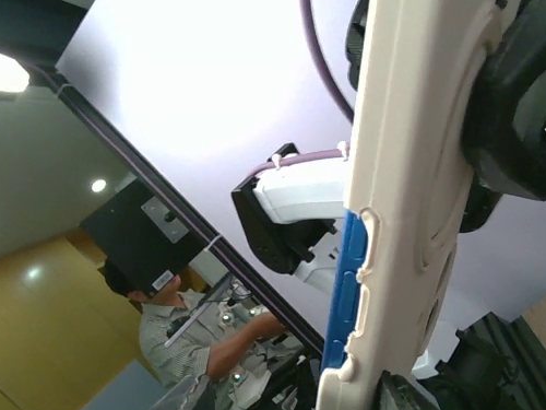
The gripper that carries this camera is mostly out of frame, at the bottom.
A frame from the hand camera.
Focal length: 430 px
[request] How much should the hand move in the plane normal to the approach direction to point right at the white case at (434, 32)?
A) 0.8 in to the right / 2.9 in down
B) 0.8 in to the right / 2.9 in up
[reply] B
